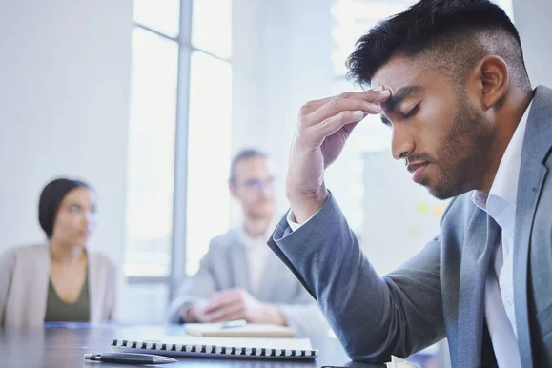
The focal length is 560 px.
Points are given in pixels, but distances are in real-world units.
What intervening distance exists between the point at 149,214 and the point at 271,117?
1417 millimetres

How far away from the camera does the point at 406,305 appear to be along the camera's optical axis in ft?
3.58

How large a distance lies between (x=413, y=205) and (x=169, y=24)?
89.1 inches

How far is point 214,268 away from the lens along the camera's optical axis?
2.71 m

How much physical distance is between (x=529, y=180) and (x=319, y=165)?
0.40m

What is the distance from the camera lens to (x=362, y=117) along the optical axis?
106cm

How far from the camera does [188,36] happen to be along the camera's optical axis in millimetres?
4387

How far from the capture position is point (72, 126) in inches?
138

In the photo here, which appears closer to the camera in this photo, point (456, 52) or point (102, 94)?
point (456, 52)

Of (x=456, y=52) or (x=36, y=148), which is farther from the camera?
(x=36, y=148)

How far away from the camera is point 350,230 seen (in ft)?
3.36

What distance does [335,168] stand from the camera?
4544mm

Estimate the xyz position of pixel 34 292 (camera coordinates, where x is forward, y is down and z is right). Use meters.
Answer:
(2.68, 0.52, -1.15)

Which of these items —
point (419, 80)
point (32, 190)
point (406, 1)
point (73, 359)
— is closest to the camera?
point (73, 359)

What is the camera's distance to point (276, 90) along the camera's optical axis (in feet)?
15.9

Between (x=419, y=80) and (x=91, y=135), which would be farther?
(x=91, y=135)

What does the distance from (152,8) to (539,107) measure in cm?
372

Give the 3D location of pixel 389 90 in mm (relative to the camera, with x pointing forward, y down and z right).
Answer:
(1061, -177, 214)

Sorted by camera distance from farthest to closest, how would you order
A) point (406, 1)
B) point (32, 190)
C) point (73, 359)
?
point (406, 1), point (32, 190), point (73, 359)

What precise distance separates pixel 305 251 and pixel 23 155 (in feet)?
8.96

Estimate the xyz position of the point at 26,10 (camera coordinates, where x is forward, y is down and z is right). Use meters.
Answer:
(3.31, -1.02, -1.47)

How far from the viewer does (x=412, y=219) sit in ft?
12.5

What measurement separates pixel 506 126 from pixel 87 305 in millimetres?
2367
